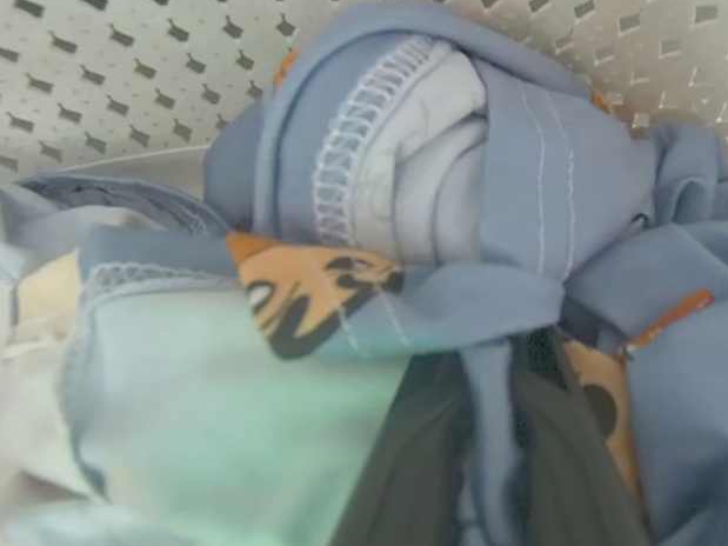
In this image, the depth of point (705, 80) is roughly 12.9 centimeters.
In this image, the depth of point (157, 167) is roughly 18.9 centimeters.
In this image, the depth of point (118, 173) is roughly 18.2 centimeters.
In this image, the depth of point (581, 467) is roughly 6.3 centimeters.
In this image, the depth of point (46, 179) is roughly 17.9 centimeters.
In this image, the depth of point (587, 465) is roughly 6.3 centimeters.
